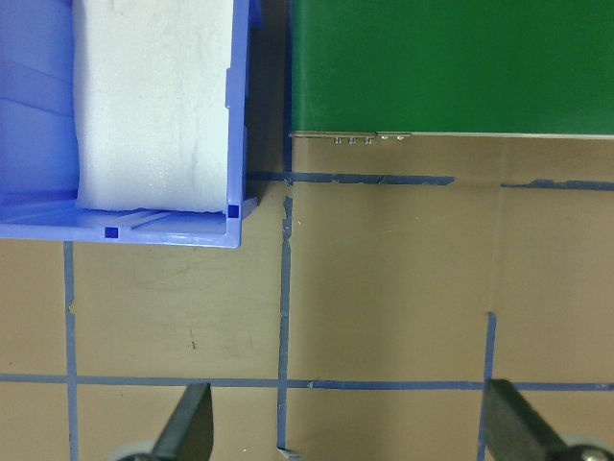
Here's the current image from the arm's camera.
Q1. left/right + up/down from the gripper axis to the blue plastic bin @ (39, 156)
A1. Left: 25.3 cm / up: 9.8 cm

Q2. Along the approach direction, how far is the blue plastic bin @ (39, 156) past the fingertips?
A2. About 24.3 cm

